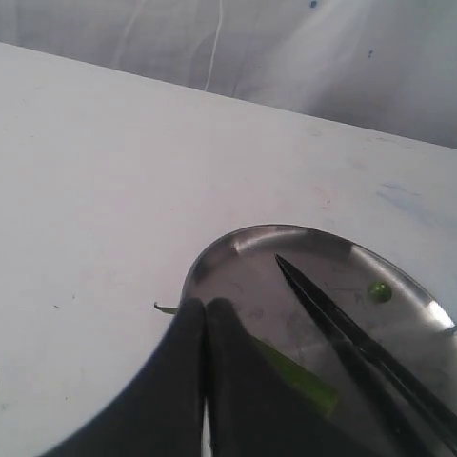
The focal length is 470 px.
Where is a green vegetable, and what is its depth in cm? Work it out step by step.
Location: (379, 290)
Opposite edges: (367, 291), (391, 291)
Span in the image = 391 - 367 = 24 px
Real span ~ 2.4 cm
Depth = focal length * real span / span in the image = 470 * 2.4 / 24 = 47.0 cm
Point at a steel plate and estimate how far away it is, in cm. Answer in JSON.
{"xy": [235, 268], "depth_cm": 42.4}
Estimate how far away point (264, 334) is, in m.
0.38
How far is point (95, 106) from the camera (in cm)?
62.3
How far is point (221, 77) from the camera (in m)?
0.78
